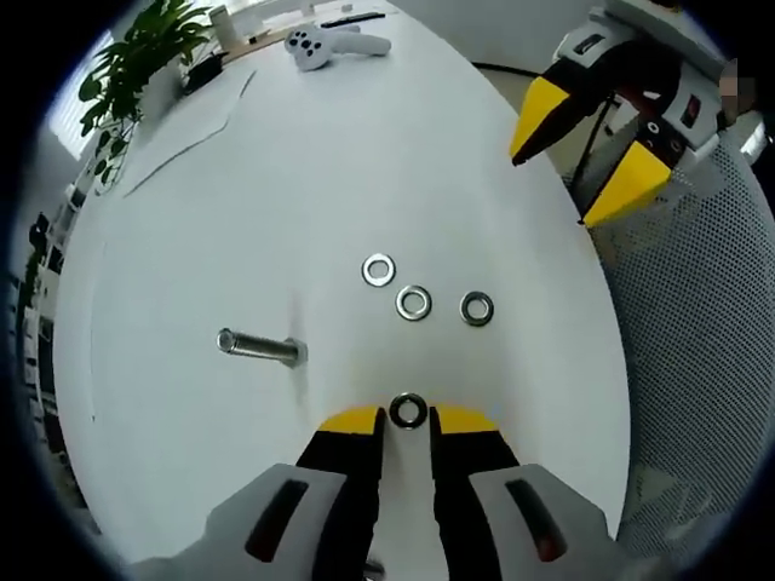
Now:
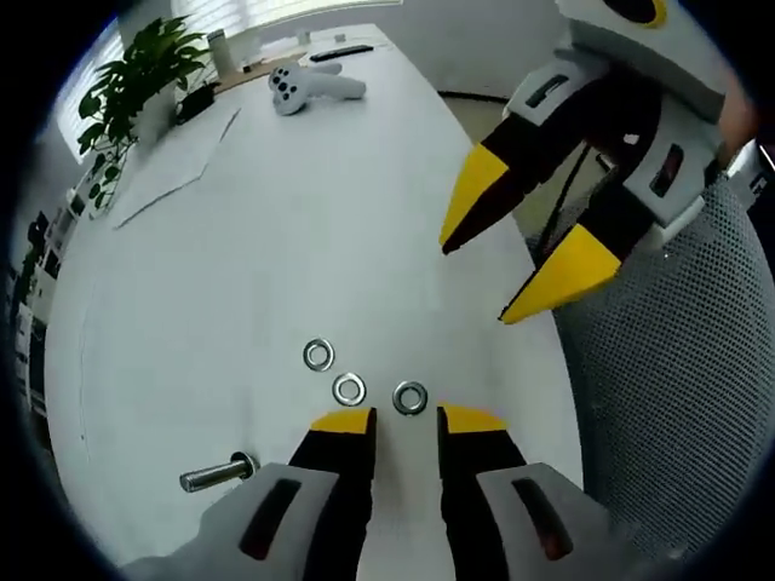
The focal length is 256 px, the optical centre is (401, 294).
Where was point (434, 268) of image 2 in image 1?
[483, 192]
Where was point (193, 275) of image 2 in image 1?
[223, 213]
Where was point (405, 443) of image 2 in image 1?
[472, 359]
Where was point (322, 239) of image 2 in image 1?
[370, 166]
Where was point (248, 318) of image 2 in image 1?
[293, 244]
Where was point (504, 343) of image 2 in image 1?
[554, 261]
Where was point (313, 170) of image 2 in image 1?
[349, 111]
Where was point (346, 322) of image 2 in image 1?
[405, 238]
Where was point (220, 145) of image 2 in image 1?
[241, 102]
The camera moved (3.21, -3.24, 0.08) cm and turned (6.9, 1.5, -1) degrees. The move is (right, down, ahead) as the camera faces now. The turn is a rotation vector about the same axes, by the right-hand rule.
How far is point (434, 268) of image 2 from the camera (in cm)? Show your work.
Match in image 1: (483, 192)
Lens distortion: too large to triangulate
Depth by eye ~ 16.9 cm
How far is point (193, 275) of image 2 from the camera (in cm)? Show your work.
Match in image 1: (223, 213)
Lens distortion: too large to triangulate
Depth by eye ~ 16.9 cm
